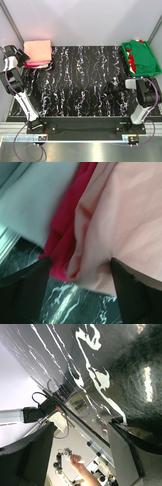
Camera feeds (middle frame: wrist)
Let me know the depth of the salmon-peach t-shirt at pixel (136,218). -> 0.155 m
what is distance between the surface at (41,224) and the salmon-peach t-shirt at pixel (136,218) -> 0.111 m
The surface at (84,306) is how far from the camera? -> 0.263 m
